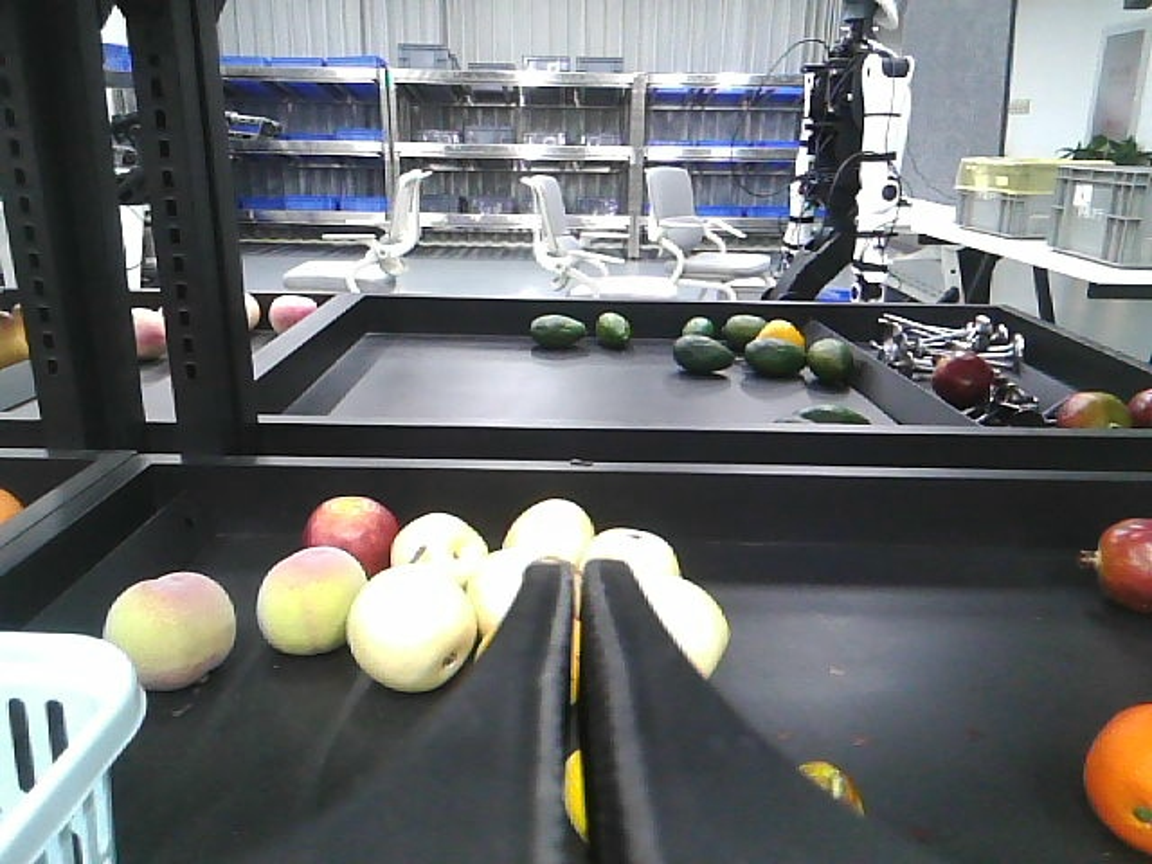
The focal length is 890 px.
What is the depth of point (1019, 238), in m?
2.612
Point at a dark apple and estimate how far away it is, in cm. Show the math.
Position in the image: (962, 377)
Edge pixels: (940, 362), (986, 396)
Span in the image = √((986 − 940)² + (396 − 362)²) = 57 px
Real span ≈ 7.3 cm
Distance = focal length × real span ÷ span in the image = 890 × 7.3 ÷ 57 = 114.0 cm
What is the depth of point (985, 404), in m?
1.162
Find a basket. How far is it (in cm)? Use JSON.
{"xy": [69, 692], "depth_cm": 36.9}
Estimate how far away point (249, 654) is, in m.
0.641
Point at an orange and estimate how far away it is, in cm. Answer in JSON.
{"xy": [1118, 765], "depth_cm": 46.1}
